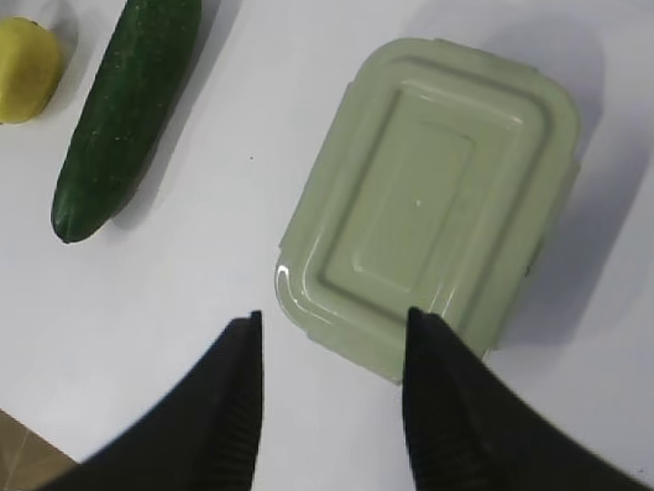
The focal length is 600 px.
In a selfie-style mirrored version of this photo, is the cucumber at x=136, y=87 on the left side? no
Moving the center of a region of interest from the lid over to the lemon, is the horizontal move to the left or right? left
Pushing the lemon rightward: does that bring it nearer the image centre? yes
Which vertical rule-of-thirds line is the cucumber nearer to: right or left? left
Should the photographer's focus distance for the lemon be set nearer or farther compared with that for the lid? farther
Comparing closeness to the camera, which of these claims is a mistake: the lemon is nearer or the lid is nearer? the lemon is nearer
